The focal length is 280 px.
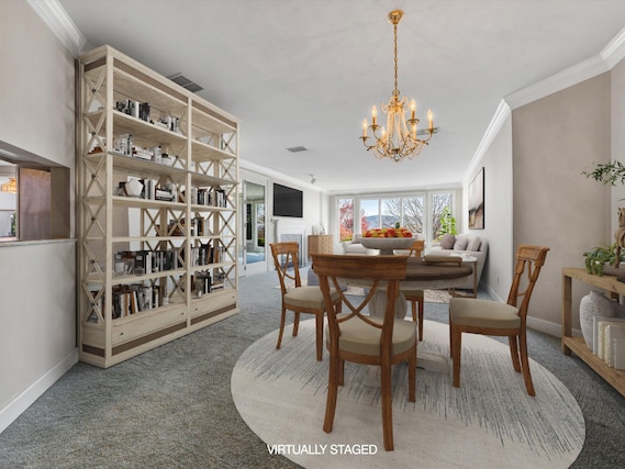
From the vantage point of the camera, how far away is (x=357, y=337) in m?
1.38

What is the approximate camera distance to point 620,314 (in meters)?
1.94

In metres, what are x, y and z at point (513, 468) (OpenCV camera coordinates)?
(0.85, 0.99, 1.16)

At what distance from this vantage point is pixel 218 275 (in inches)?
136

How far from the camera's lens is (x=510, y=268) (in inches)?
127

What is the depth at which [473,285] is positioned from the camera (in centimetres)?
411

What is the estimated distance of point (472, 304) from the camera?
1888mm

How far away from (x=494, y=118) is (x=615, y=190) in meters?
1.84

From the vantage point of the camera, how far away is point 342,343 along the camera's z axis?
1.39 meters

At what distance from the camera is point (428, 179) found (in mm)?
8226

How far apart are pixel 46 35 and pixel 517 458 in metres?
3.62

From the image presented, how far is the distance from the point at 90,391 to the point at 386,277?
78.7 inches

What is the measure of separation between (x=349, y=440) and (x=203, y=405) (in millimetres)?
862

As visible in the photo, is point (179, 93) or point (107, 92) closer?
point (107, 92)

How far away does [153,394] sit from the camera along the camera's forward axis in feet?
5.85

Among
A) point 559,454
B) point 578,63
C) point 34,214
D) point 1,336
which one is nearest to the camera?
point 559,454

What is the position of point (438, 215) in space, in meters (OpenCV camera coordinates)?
(4.26, -0.62, 9.33)

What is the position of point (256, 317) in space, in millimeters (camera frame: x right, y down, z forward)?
(-640, 969, 3304)

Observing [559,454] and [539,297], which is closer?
[559,454]

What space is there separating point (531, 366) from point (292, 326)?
2.04 m

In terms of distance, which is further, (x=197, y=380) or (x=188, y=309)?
(x=188, y=309)

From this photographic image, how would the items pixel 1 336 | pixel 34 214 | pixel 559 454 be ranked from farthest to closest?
pixel 34 214 > pixel 1 336 > pixel 559 454

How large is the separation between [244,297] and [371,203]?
7086 millimetres
